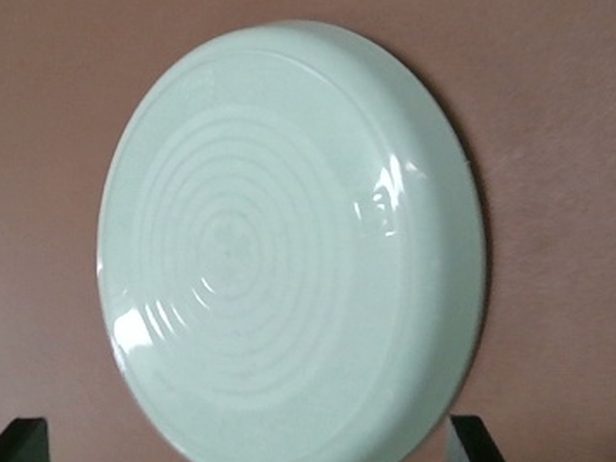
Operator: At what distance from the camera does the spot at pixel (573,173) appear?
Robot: Roughly 0.195 meters from the viewpoint.
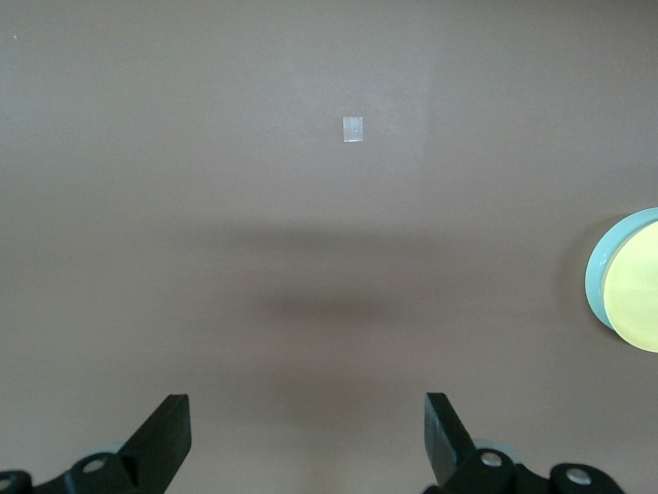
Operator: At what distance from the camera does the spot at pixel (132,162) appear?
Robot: Roughly 0.513 meters from the viewpoint.
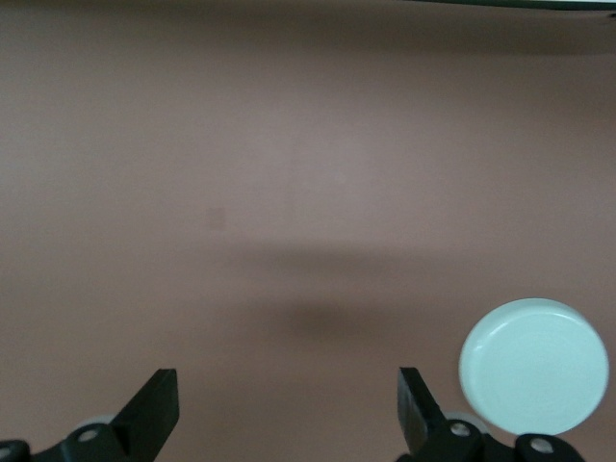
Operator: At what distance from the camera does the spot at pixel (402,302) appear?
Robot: Roughly 0.476 meters from the viewpoint.
